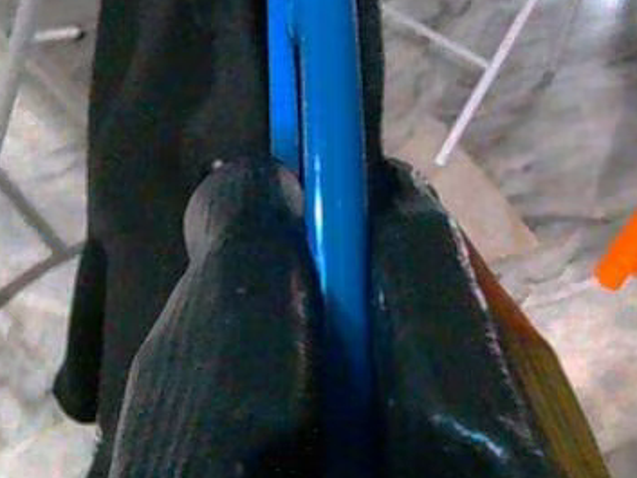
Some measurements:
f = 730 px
**Question:** what is distance of pixel (x=572, y=294) to the camera
Tell me briefly.
**Answer:** Around 1082 mm.

**Question:** Depth check: is pixel (x=574, y=345) in front of pixel (x=493, y=336) from the camera's point of view? Reply YES or NO.
**Answer:** NO

**Question:** What's the depth of pixel (x=20, y=273) in this frame? Tell me briefly.
**Answer:** It's 999 mm away.

**Question:** Which is closer to the camera if you compare pixel (x=367, y=35) and pixel (x=545, y=172)? Tell me briefly.
**Answer:** Pixel (x=367, y=35) is closer.

**Question:** Pixel (x=35, y=157) — depth? Tell me briefly.
**Answer:** Close to 1136 mm.

